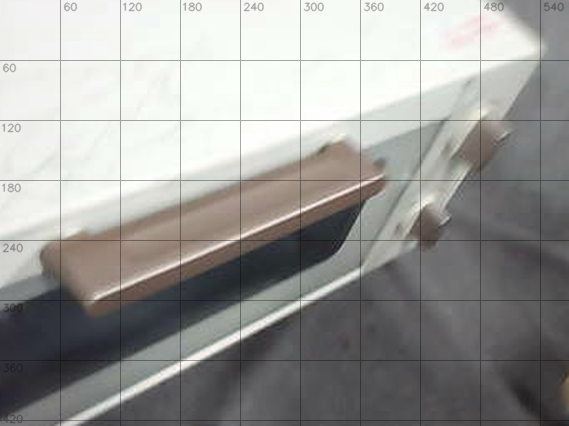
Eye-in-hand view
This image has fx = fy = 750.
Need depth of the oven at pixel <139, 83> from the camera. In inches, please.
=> 11.4in.
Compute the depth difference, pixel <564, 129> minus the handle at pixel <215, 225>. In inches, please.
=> 17.6in.
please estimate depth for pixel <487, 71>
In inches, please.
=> 14.4in.
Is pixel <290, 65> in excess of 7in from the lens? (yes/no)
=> Yes.
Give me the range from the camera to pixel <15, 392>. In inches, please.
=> 12.6in.
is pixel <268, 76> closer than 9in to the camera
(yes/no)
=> No.
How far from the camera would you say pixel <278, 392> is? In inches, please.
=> 17.7in.
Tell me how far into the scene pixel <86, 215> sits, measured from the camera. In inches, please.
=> 9.9in.
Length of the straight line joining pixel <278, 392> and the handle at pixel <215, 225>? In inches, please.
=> 8.2in.
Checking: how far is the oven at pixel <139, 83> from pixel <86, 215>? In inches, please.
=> 2.5in.
